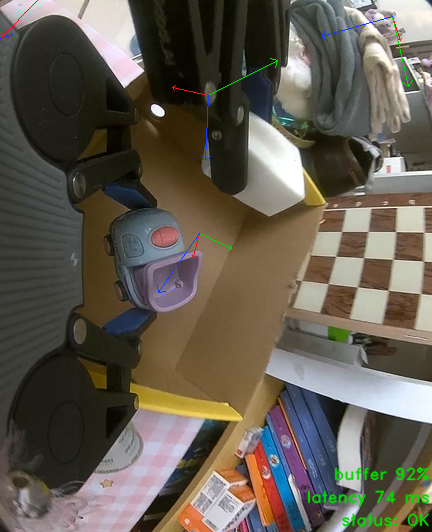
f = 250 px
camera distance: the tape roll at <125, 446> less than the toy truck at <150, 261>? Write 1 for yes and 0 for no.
0
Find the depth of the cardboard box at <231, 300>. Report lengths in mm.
270
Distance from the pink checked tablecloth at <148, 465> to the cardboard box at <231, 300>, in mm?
278
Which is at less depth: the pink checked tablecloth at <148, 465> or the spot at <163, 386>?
spot at <163, 386>
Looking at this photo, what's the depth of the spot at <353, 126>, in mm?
259
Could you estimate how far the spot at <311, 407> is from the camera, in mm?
308
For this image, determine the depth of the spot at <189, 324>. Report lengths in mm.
285
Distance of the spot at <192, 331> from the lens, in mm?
288
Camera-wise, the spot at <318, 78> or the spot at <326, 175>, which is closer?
spot at <318, 78>
